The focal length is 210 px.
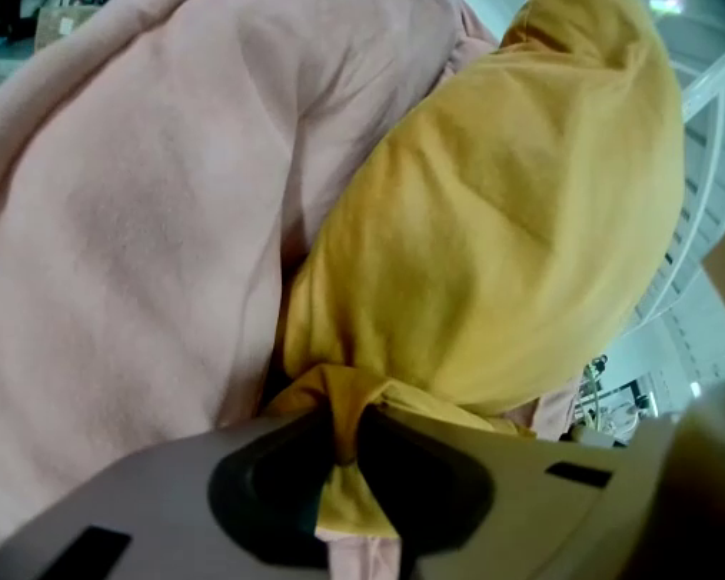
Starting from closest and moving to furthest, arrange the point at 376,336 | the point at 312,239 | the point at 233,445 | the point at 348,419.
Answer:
the point at 233,445
the point at 348,419
the point at 376,336
the point at 312,239

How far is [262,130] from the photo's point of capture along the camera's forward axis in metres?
0.063

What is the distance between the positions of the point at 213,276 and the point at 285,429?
0.207 ft

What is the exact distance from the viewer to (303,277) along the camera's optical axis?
0.414 feet

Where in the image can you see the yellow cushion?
(499, 230)

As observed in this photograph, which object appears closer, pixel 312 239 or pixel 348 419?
pixel 348 419

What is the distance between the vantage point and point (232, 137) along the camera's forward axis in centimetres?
5.4

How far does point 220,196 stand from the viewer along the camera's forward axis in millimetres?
59

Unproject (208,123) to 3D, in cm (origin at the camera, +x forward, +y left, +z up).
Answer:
(4.5, 4.3, 4.9)

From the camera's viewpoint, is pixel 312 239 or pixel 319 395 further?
pixel 312 239

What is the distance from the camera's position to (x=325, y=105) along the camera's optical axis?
0.089 metres

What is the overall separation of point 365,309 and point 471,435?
77mm

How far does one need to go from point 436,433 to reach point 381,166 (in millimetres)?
132

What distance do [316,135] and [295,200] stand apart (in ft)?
0.120

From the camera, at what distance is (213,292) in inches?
2.50

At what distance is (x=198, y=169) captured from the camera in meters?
0.048

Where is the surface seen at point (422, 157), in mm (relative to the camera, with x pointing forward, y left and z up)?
(104, -32, 70)

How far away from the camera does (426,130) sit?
0.104m
